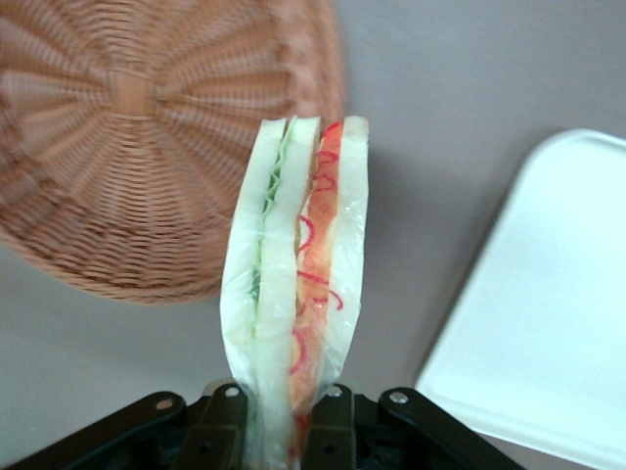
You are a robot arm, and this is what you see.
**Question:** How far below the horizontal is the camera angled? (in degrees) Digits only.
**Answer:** 68

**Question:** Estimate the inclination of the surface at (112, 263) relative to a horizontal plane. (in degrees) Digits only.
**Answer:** 55

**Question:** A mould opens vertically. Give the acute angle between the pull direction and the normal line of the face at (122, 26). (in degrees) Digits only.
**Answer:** 2

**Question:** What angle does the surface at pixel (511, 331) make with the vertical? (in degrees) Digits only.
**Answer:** 90

